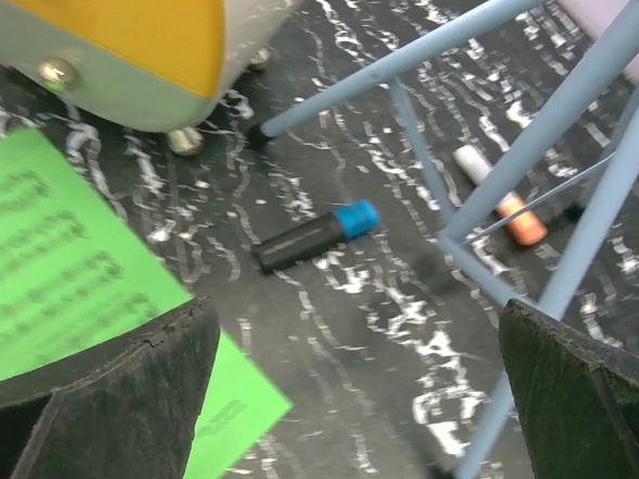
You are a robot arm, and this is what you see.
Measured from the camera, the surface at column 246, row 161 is forty-one centimetres away.
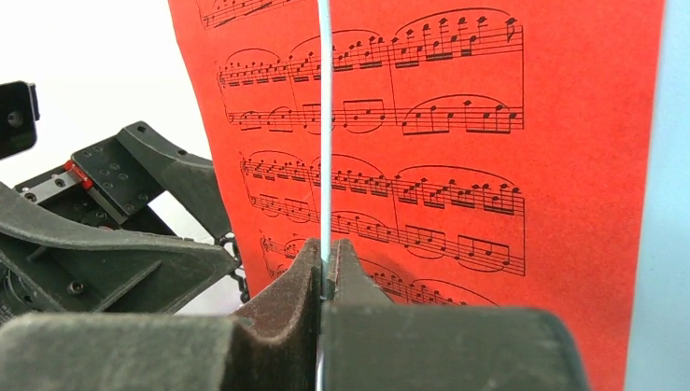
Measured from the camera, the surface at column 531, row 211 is twelve centimetres away.
